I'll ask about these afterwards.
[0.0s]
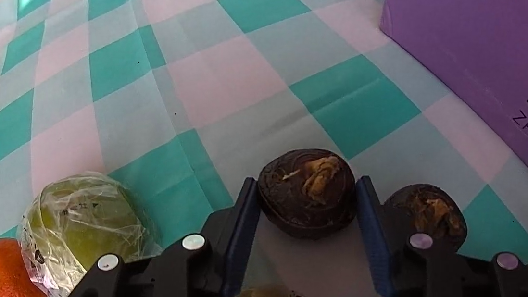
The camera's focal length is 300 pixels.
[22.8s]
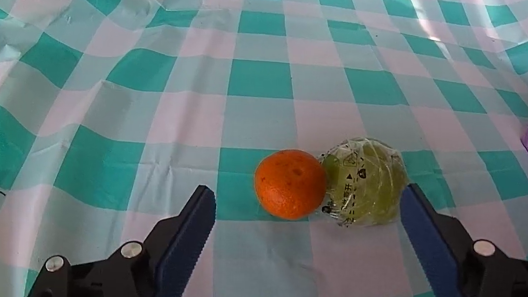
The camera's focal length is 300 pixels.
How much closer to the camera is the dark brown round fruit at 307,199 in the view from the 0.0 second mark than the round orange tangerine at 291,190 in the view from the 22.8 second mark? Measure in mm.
48 mm

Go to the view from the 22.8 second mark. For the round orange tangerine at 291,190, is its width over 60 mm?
no

